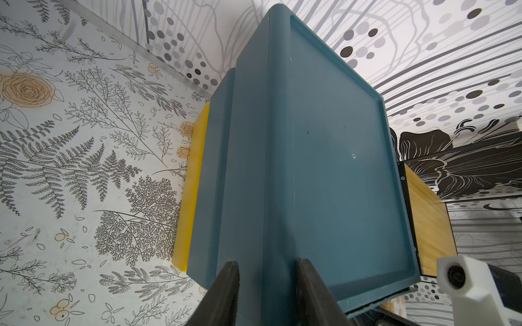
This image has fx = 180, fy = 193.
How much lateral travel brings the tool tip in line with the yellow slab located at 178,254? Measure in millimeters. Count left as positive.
105
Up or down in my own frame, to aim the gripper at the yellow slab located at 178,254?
down
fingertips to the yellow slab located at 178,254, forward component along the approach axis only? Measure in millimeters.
91
